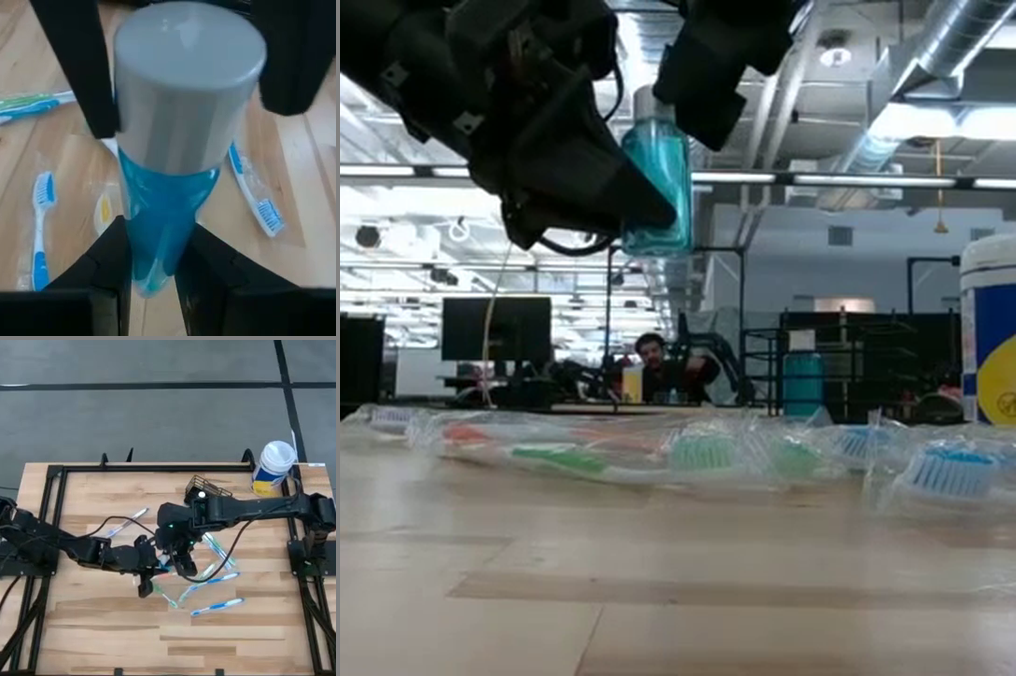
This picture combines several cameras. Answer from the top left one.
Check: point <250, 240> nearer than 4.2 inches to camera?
No
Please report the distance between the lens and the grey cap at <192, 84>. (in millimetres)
Estimated at 40 millimetres.
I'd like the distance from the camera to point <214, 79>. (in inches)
Estimated at 1.6 inches.
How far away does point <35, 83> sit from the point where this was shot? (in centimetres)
It's about 30.9 centimetres away.
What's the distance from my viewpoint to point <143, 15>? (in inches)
About 1.8 inches from the camera.
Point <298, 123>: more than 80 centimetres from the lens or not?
No
